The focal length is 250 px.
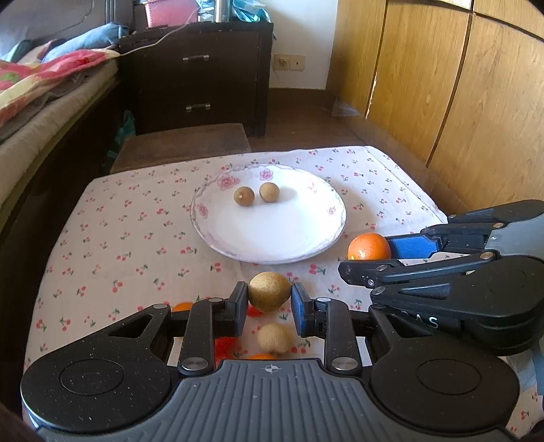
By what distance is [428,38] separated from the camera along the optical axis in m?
0.551

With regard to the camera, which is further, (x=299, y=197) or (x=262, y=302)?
(x=299, y=197)

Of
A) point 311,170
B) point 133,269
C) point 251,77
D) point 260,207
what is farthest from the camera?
point 251,77

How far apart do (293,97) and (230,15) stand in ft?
2.202

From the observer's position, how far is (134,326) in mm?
79

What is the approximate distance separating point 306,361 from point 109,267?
272mm

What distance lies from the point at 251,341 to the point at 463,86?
85.3 centimetres

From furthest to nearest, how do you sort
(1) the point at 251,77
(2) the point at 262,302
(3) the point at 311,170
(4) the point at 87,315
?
(1) the point at 251,77, (3) the point at 311,170, (4) the point at 87,315, (2) the point at 262,302

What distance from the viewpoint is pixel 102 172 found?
1.823ft

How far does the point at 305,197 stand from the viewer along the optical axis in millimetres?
348

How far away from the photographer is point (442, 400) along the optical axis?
0.130 ft

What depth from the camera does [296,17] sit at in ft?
3.168

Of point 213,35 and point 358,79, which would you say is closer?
point 213,35

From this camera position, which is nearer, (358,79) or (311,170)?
(311,170)

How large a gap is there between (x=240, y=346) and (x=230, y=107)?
36.06 inches

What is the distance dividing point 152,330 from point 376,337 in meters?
0.080

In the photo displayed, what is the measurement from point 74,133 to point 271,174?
17.13 inches

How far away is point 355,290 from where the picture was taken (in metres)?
0.257

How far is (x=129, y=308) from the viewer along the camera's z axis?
0.219m

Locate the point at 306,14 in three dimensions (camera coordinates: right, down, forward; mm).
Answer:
(180, -1121, 959)

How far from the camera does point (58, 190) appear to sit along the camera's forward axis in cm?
33.1

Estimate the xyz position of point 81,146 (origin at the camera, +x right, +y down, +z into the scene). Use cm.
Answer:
(-42.2, -18.7, 42.4)

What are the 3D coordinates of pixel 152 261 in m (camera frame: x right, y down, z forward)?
(-0.135, 0.035, 0.265)
